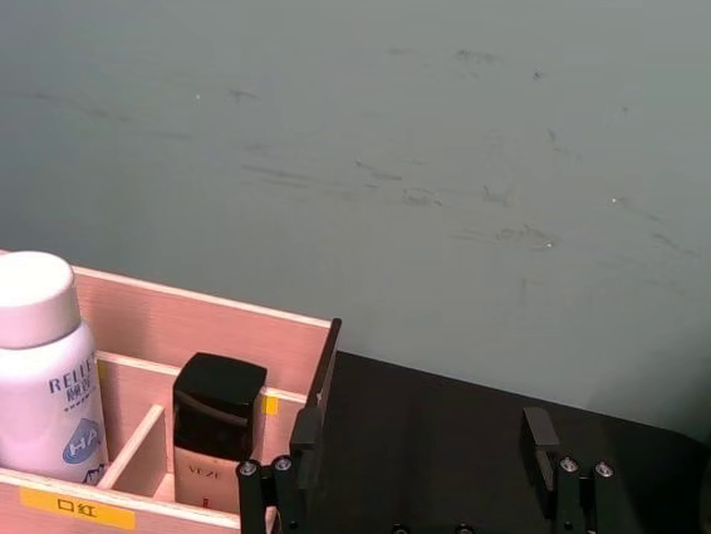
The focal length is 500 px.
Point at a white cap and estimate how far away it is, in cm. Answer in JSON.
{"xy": [40, 312], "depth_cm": 19.2}
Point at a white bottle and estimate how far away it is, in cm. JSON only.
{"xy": [52, 412], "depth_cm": 21.2}
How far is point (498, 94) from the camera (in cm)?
37.5
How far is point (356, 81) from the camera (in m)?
0.38
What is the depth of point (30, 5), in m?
0.38
